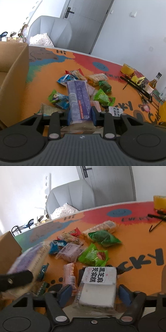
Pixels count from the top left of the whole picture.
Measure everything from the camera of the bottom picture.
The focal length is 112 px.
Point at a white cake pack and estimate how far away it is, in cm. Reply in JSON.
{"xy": [98, 286], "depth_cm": 15.2}
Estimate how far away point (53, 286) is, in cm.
20.3
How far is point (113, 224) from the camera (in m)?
0.279
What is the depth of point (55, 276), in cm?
22.3
